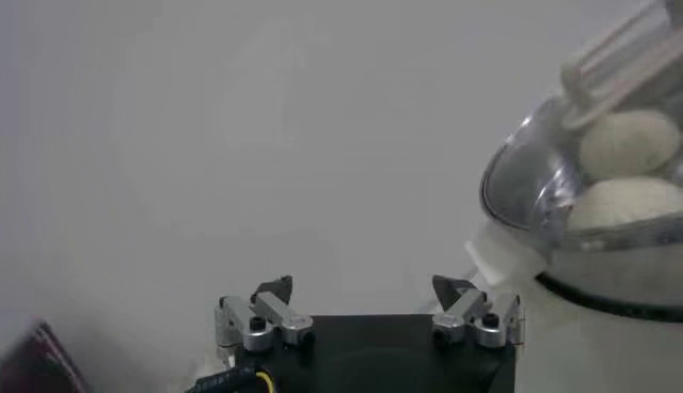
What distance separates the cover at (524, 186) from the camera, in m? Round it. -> 0.37 m.
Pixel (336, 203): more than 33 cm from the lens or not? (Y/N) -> Y.
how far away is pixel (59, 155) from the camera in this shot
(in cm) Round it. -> 62 cm.
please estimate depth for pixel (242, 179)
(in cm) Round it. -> 61 cm.
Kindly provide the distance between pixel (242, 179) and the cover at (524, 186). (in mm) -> 442 mm.
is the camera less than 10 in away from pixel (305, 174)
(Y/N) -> N.
